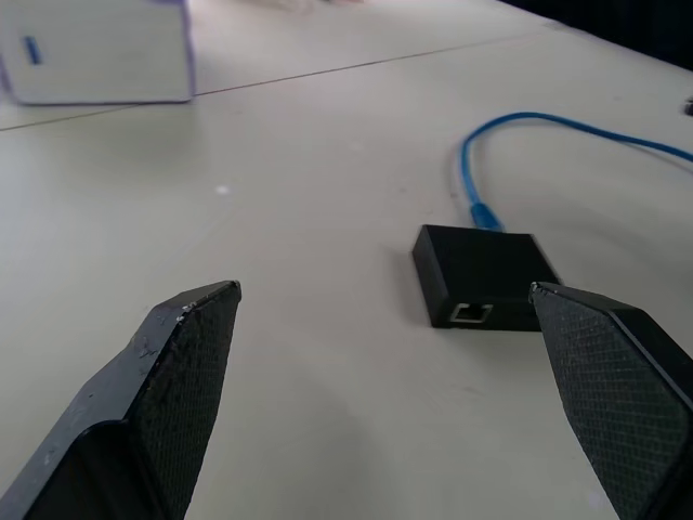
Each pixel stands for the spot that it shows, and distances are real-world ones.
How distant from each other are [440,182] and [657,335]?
0.188 metres

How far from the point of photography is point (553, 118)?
0.349 metres

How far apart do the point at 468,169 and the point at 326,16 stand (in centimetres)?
31.1

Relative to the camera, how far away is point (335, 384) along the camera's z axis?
13.3 cm

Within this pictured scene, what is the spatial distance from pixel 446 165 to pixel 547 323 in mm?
185

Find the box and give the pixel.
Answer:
(482,274)

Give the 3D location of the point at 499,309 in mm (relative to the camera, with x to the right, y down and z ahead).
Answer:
(59, 18, 165)

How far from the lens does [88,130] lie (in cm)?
23.1

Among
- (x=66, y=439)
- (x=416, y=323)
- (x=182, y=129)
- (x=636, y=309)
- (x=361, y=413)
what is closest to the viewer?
(x=66, y=439)

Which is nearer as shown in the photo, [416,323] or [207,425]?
[207,425]

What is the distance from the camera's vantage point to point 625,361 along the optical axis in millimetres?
68

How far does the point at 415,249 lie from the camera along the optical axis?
0.196m

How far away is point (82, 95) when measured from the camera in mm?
244

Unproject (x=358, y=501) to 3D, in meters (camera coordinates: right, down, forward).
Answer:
(0.003, 0.059, 0.105)

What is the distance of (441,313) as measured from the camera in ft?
0.539

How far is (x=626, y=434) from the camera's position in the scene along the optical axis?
6.7 centimetres

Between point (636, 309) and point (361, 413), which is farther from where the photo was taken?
point (361, 413)

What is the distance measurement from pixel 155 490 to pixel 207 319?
0.096 feet
